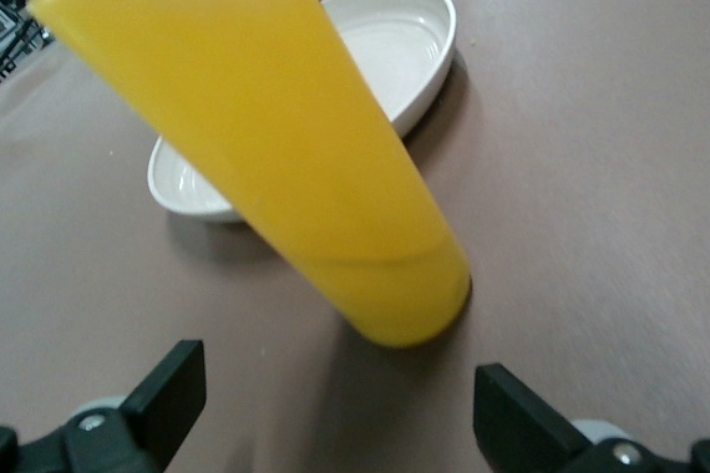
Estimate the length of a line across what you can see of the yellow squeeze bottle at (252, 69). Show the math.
Real span: about 4.1 cm
Edges: (177, 148), (318, 3)
Span in the image = sqrt((318 - 177)^2 + (148 - 3)^2) = 202 px
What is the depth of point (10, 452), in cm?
10.1
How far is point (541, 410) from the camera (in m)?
0.11
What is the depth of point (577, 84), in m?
0.21
